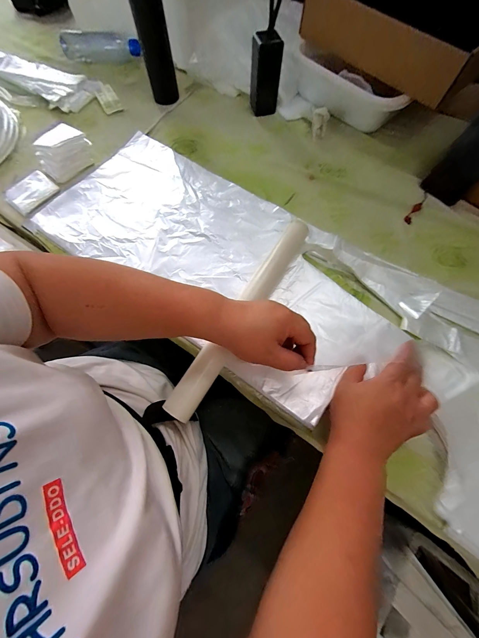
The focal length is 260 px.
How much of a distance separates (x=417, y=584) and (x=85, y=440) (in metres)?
0.81

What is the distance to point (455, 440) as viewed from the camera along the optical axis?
329mm

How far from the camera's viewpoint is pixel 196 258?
0.46m

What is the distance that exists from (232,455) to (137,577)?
0.842 ft

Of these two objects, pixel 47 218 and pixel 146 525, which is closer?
pixel 146 525

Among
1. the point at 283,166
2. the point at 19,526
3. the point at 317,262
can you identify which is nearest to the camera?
the point at 19,526

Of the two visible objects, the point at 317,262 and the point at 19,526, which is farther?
the point at 317,262

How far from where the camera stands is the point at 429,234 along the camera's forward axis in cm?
48.8

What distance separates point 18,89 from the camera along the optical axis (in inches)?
26.04

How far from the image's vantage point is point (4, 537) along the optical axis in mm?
150

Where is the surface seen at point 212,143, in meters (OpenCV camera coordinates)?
(-0.062, -0.396, 0.576)

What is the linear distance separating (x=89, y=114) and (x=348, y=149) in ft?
2.09

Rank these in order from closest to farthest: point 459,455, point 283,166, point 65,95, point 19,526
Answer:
point 19,526 < point 459,455 < point 283,166 < point 65,95

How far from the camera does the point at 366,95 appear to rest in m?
0.49

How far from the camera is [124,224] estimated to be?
1.610ft

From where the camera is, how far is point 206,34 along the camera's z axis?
60.9cm

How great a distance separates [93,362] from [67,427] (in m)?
0.24

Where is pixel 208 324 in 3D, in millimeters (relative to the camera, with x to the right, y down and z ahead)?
(-33, 6, 277)

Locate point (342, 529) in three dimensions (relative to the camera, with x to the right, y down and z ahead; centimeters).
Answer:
(9.3, 19.1, 23.1)

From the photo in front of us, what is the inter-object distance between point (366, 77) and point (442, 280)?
0.45m

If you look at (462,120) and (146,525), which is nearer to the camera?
(146,525)

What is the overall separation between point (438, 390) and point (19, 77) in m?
1.13

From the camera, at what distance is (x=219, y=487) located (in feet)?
1.31
